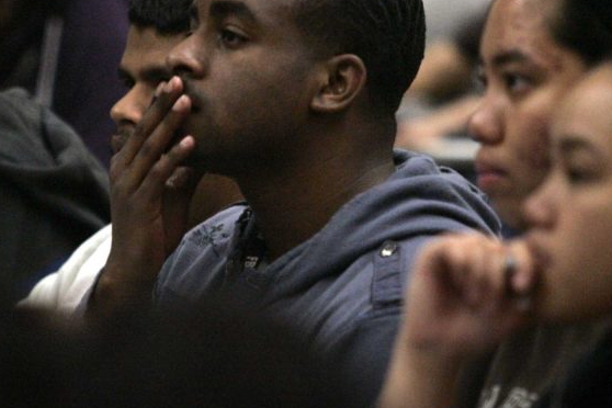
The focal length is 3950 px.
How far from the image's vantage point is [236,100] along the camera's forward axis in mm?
4856

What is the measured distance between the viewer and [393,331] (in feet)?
14.5

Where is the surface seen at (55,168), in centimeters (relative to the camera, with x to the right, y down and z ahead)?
(-37, -5, 576)

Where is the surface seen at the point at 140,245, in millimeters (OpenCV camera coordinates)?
(-214, 53, 5125)

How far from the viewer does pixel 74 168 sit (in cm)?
581

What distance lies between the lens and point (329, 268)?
4677mm

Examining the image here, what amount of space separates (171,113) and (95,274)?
538 millimetres

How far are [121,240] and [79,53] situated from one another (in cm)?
210

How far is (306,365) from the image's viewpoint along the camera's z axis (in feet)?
7.45

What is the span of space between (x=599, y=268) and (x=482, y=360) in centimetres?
95

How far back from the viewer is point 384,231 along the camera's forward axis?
4640 millimetres

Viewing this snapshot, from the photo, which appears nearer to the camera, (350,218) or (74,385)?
(74,385)

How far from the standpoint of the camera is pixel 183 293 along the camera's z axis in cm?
495

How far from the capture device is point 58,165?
5.84 meters

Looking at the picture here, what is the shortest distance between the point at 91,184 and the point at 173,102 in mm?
978

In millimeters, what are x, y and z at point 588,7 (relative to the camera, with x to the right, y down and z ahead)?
(317, -221, 4452)

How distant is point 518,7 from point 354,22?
42 centimetres

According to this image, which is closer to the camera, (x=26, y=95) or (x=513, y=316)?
(x=513, y=316)

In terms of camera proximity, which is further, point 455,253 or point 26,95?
point 26,95

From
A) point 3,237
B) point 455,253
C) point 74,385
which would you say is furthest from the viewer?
point 3,237

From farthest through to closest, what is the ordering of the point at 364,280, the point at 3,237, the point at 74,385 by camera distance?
the point at 3,237 > the point at 364,280 > the point at 74,385

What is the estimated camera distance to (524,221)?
373 centimetres

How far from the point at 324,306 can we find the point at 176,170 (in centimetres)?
57
